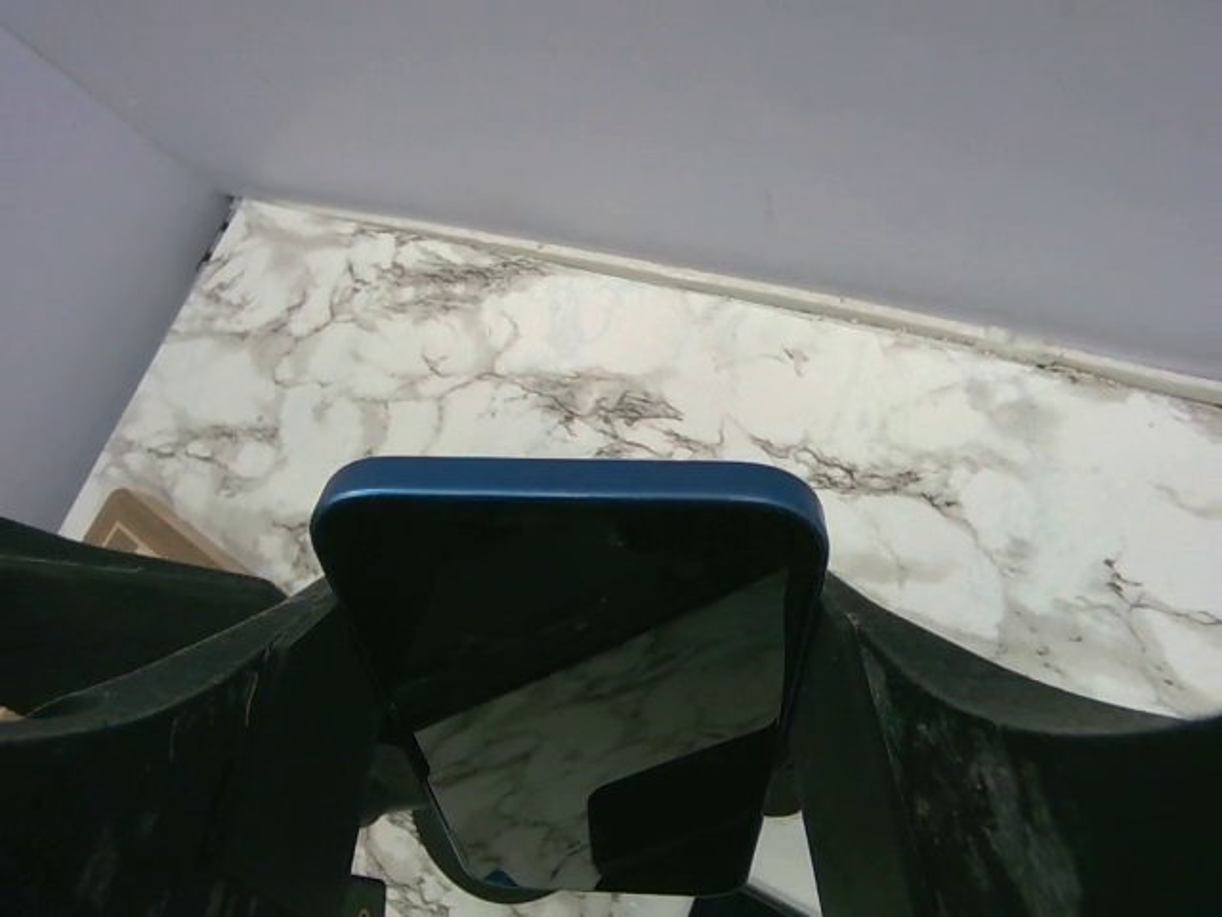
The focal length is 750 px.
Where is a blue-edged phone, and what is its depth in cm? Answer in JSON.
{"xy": [583, 631], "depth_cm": 11.3}
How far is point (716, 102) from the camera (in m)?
0.301
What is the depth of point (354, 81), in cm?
39.9
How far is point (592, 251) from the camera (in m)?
0.464
